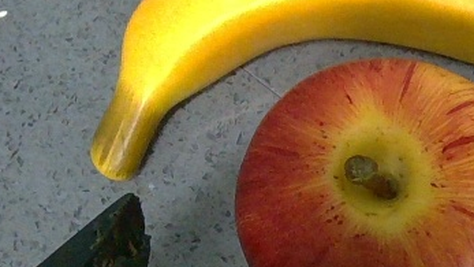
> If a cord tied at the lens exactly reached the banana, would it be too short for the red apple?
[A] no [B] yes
A
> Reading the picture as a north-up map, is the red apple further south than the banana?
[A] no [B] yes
B
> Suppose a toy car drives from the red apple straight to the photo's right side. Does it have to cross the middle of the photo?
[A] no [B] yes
A
